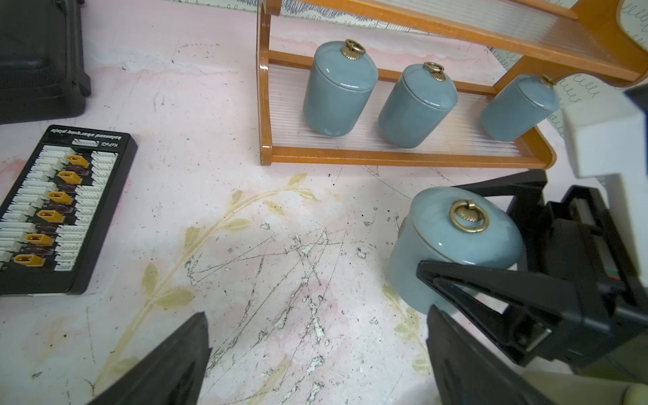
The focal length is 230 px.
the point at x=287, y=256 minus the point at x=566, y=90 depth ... -31cm
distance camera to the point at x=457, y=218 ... 17cm
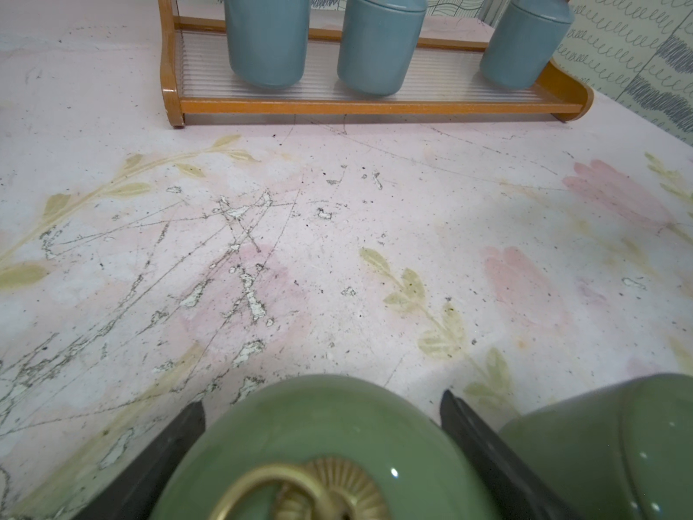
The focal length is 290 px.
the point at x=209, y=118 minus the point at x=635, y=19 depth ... -27cm
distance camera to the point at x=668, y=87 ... 52cm
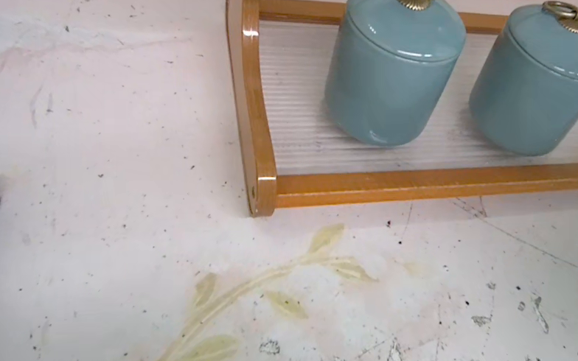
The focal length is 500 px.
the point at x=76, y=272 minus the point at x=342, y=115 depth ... -5cm
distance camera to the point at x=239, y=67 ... 33cm
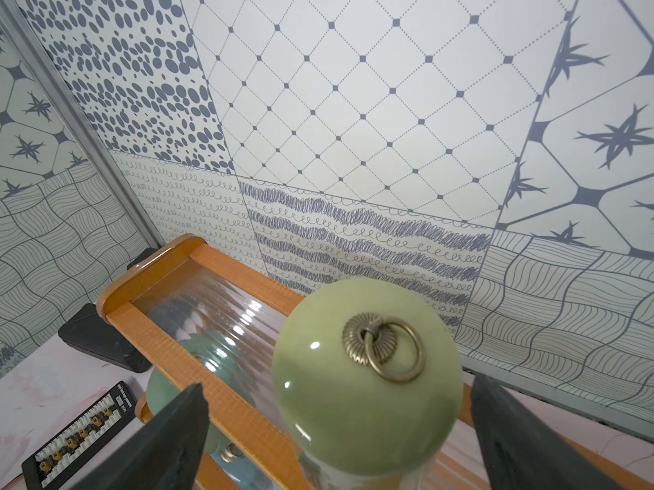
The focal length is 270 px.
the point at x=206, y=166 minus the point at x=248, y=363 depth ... 30cm
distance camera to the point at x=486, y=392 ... 8cm
